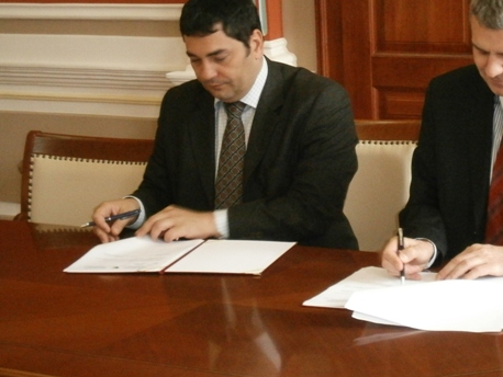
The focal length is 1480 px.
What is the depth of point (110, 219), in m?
3.334
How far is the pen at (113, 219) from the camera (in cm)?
334.0
